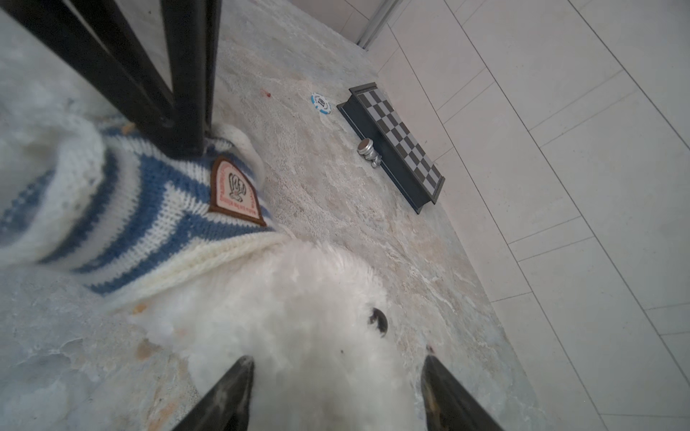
Tell me how far into the scene the point at [233, 26] sits, measured from the camera. Report lengths in millimeters. Return JSON.
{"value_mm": 361}
How far is the point at [58, 397] from me, looking through this camera? Report lengths in millimeters. Return JSON.
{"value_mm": 133}
I want to know how far the point at [569, 284] is from the camera. Report lengths in millimeters. Return JSON.
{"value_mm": 449}
Say which is nearer to the lens: the point at [104, 387] or the point at [416, 39]. Return JSON.
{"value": "point at [104, 387]"}
